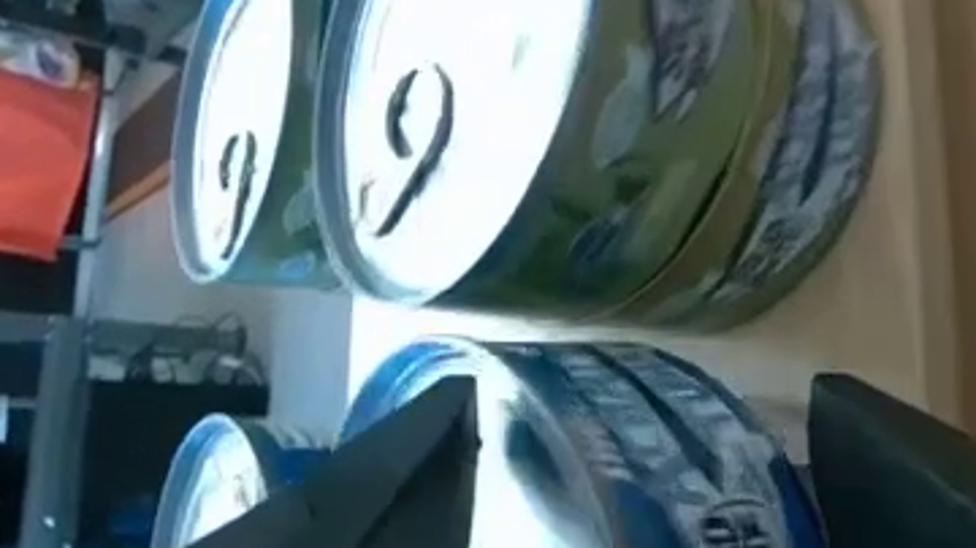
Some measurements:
Q1. Suppose the picture is shown in a mirror. Does the silver lid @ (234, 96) then appear on the left?
1: no 2: yes
A1. 1

Q2. Which side of centre would the silver lid appear on in a copy of this photo wrongly mirrored left-to-right once, right or left?
1: left 2: right
A2. 2

